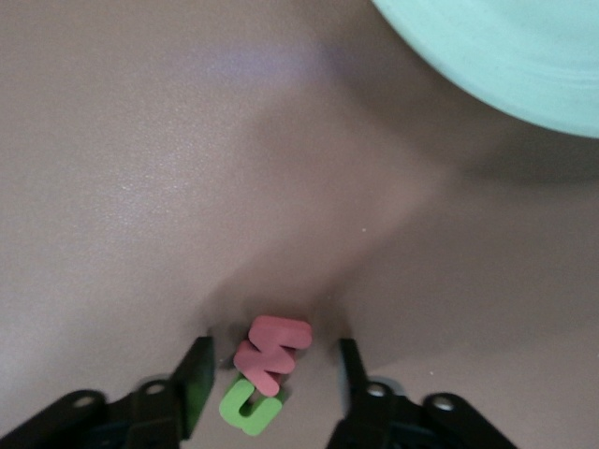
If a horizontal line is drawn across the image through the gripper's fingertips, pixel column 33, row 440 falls below it.
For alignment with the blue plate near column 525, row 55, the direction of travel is right.
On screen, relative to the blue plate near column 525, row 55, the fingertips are lower.
